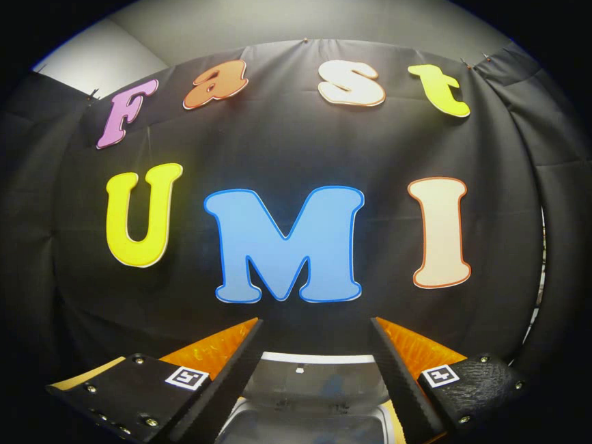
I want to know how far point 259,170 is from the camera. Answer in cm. about 46.6 cm
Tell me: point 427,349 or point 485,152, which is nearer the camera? point 427,349
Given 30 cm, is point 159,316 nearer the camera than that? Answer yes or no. no
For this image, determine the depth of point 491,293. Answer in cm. about 37.1 cm
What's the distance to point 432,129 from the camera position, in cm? about 43.2 cm
